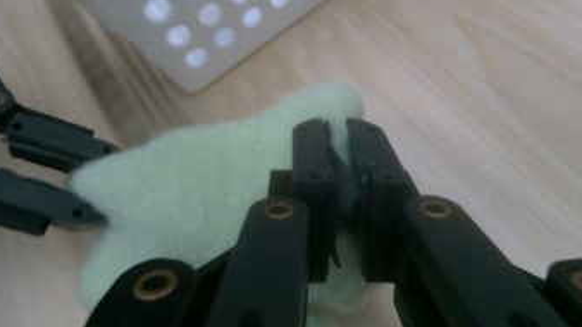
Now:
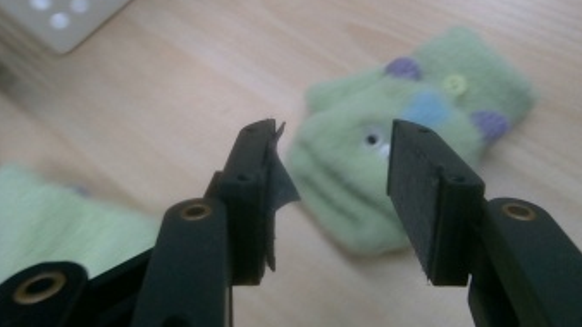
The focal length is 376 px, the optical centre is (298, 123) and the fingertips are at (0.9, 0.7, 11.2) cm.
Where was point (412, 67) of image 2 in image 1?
out of view
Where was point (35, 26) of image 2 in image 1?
[166, 65]
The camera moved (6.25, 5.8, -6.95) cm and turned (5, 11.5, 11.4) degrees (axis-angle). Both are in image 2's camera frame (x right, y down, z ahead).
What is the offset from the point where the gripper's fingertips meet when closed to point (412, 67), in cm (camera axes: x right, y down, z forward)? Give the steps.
Match in image 1: out of view, so can't triangulate
Depth ≈ 17.5 cm
Right of the camera = (x - centre x) * depth / focal length = (412 - 298) * 17.5 / 376 = 5.3 cm
Down from the camera = (y - centre y) * depth / focal length = (67 - 123) * 17.5 / 376 = -2.6 cm
Offset = (right, down, depth) - fingertips = (5.3, -2.6, 17.5) - (0.9, 0.7, 11.2) = (4.4, -3.3, 6.3) cm
Would the fingertips close on that exact spot? no
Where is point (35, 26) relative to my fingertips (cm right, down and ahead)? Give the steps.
Match in image 1: (166, 65)
Lens distortion: small
With the camera's turn undone = (166, 65) rotated by (-5, -11.5, -11.4) degrees = (68, 132)
Disparity in y = 132 - 26 = 106 px
Pixels from centre = 132 - 123 = 9 px
Depth = (focal length * move down - pixels from centre * move ahead) / disparity = (376 * 5.8 - 9 * (-6.95)) / 106 = (2180.8 - (-62.55)) / 106 = 2243.35 / 106 = 21.2 cm
Right of the camera ≈ -15.1 cm
Down from the camera ≈ -5.5 cm
Offset = (right, down, depth) - fingertips = (-15.1, -5.5, 21.2) - (0.9, 0.7, 11.2) = (-16.0, -6.2, 10.0) cm
Would the fingertips close on that exact spot? no
